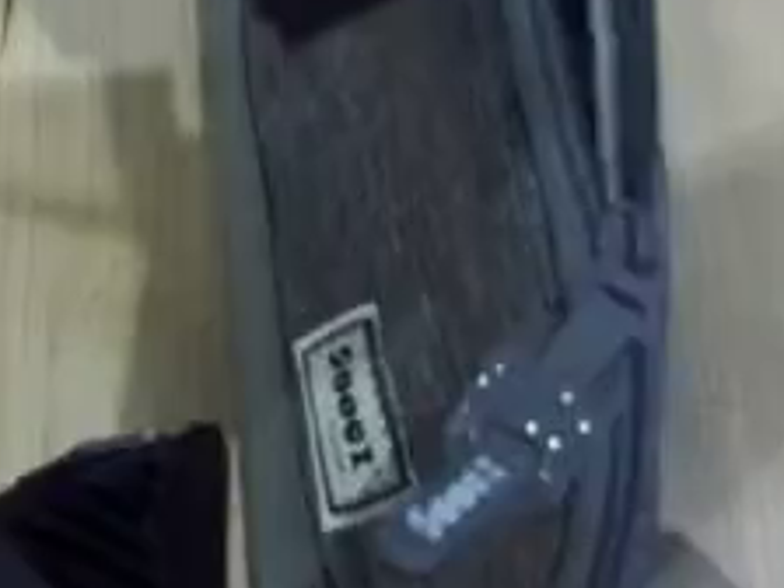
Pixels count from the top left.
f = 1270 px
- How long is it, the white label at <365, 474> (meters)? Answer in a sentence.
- A ruler laid along the white label at <365, 474> would read about 0.035 meters.
